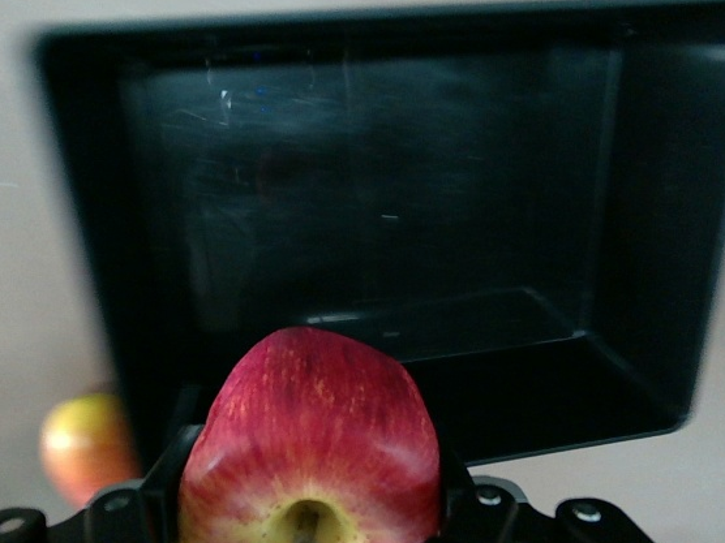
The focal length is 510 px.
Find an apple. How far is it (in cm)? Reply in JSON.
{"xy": [308, 438], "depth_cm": 11.4}
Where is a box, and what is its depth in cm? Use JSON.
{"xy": [370, 197], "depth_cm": 32.7}
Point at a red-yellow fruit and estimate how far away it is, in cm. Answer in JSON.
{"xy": [84, 444], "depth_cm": 30.6}
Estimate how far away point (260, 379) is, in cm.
12.8
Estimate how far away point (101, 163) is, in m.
0.24
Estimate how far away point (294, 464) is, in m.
0.11
